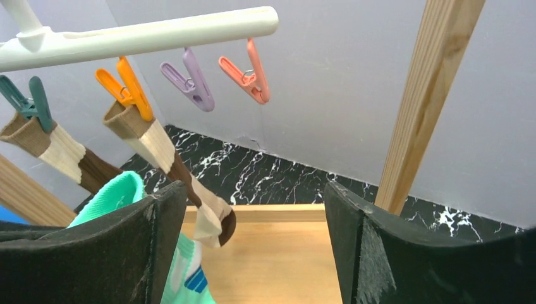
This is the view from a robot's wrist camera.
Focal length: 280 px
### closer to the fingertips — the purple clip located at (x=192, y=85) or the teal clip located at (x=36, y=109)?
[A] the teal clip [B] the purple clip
B

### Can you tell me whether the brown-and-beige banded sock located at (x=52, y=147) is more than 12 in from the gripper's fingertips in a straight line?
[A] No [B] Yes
A

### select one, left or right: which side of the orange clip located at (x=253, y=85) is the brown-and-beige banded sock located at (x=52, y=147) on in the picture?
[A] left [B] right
A

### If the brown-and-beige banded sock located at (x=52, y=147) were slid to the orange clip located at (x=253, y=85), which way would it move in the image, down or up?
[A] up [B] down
A

